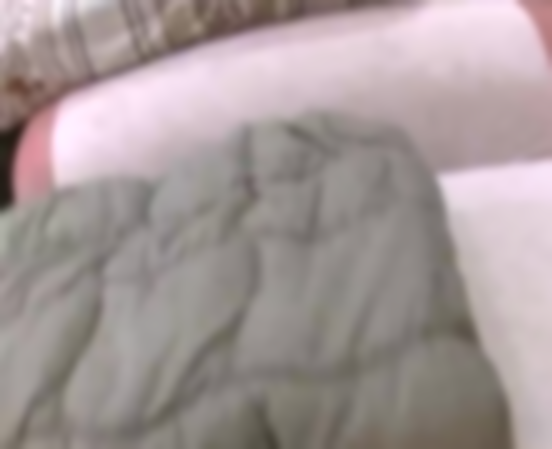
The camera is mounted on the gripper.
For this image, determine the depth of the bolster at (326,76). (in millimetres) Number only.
601
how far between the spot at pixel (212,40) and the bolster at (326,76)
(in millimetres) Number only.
173
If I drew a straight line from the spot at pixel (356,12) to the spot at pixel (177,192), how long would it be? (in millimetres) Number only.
393
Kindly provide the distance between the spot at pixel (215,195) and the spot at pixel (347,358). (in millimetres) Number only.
188
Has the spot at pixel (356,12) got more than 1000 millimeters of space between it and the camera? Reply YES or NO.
NO.
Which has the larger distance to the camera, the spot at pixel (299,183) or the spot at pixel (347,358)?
spot at pixel (299,183)
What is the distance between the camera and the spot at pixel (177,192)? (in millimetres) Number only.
395
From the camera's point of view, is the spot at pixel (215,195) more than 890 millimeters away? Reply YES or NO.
NO.
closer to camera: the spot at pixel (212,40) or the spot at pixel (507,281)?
spot at pixel (507,281)
